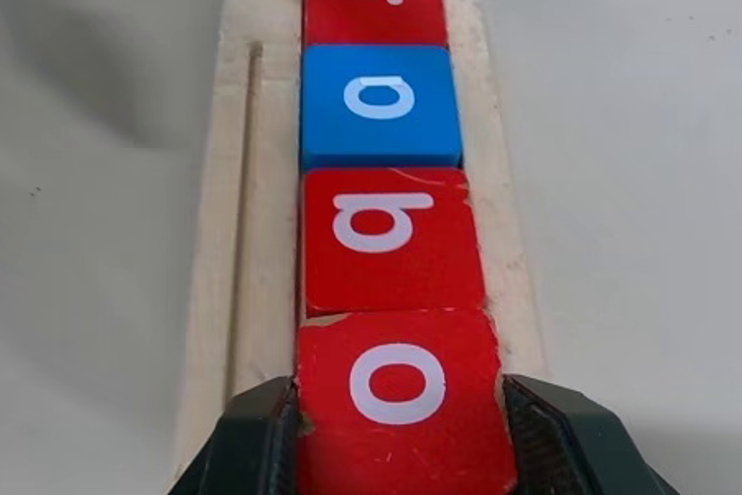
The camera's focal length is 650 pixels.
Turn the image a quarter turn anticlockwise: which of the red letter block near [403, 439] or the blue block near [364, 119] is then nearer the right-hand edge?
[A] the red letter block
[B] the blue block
A
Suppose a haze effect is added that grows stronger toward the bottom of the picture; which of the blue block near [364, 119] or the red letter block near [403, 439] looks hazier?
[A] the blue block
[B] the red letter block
B
